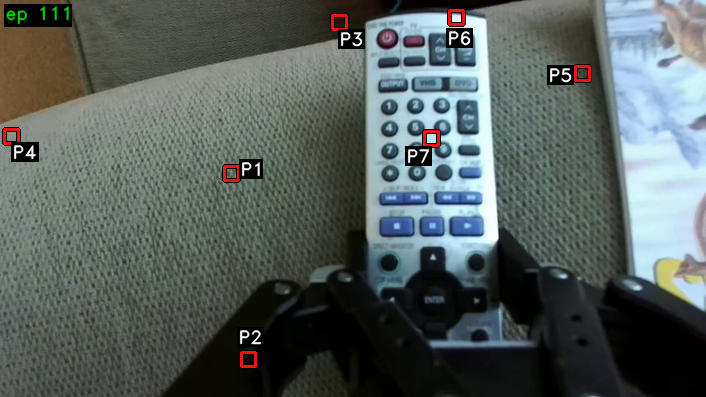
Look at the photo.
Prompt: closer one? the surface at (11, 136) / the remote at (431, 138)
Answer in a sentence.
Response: Between the remote at (431, 138) and the surface at (11, 136), the nearer to the camera turns out to be the remote at (431, 138).

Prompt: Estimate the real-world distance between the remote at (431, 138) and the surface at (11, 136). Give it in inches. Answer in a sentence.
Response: From the remote at (431, 138) to the surface at (11, 136) it is 8.7 inches.

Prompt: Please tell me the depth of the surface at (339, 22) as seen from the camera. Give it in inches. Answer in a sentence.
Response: The surface at (339, 22) is at a depth of 17.6 inches.

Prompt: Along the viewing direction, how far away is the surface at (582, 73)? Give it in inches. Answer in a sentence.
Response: The distance from the camera to the surface at (582, 73) is 7.3 inches.

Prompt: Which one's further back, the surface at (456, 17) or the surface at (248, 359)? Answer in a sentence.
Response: Of the surface at (456, 17) and the surface at (248, 359), the one farther from the camera is the surface at (456, 17).

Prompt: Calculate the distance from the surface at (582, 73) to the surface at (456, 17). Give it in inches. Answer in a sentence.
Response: The estimated distance from the surface at (456, 17) to the surface at (582, 73) is 2.7 inches.

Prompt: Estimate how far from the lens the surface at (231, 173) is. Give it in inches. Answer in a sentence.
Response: From the viewpoint of this photo, the surface at (231, 173) is 7.1 inches away.

